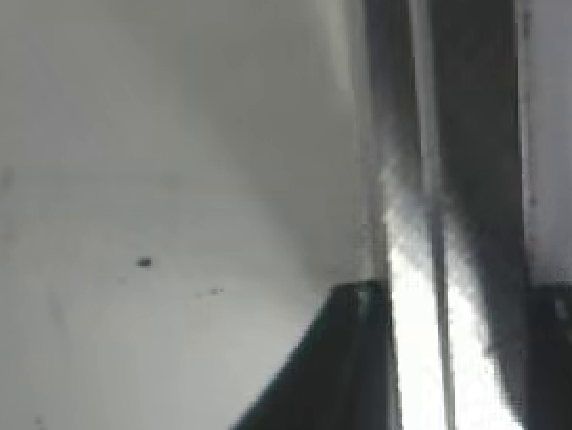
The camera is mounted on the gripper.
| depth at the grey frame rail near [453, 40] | 3.9 inches |
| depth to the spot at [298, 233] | 4.7 inches |
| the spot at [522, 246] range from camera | 4.3 inches |
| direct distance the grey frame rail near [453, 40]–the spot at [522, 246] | 1.0 inches |
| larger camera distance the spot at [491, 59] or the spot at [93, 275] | The spot at [93, 275] |
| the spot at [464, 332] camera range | 4.5 inches |
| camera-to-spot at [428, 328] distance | 4.5 inches |
